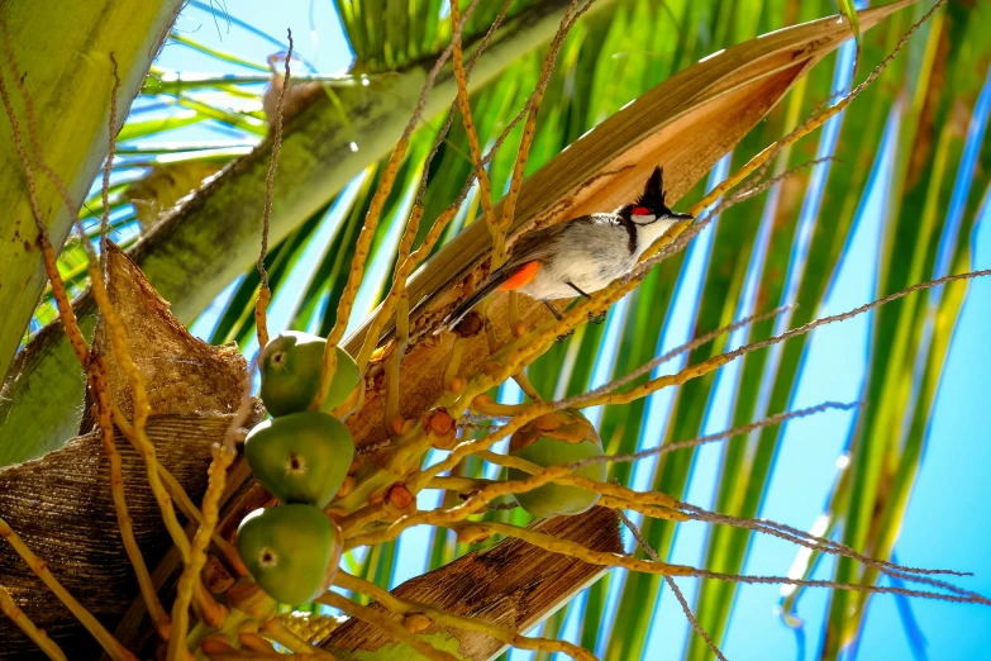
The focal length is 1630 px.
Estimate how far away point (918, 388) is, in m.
1.588
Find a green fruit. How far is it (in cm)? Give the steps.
Location: (300, 456)
Endpoints: (244, 451), (351, 461)
Size in the image = √((351 − 244)² + (461 − 451)²) = 107 px
Physical size ≈ 7.0 cm
Depth = focal length × physical size / size in the image = 1630 × 7.0 / 107 = 106.6 cm
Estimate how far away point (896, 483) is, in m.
1.564
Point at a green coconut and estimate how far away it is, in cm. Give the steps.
Location: (556, 452)
Endpoints: (557, 516), (558, 412)
Size in the image = √((558 − 557)² + (516 − 412)²) = 104 px
Physical size ≈ 7.9 cm
Depth = focal length × physical size / size in the image = 1630 × 7.9 / 104 = 123.8 cm
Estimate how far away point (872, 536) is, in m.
1.549
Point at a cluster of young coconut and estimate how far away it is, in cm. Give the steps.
Location: (328, 457)
Endpoints: (255, 475), (601, 450)
Size in the image = √((601 − 255)² + (475 − 450)²) = 347 px
Physical size ≈ 23.0 cm
Depth = focal length × physical size / size in the image = 1630 × 23.0 / 347 = 108.0 cm
